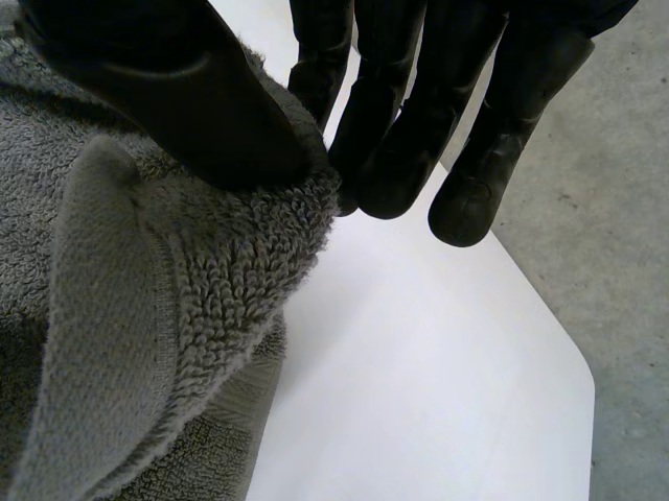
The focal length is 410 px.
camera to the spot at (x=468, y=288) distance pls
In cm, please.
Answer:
48 centimeters
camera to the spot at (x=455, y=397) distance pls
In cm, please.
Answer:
37 centimeters
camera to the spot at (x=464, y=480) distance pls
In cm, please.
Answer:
32 centimeters
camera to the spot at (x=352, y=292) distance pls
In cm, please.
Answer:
35 centimeters
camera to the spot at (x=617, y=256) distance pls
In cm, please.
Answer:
54 centimeters
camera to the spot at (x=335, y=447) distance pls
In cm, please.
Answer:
28 centimeters
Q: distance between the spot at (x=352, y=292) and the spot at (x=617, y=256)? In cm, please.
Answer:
41 centimeters
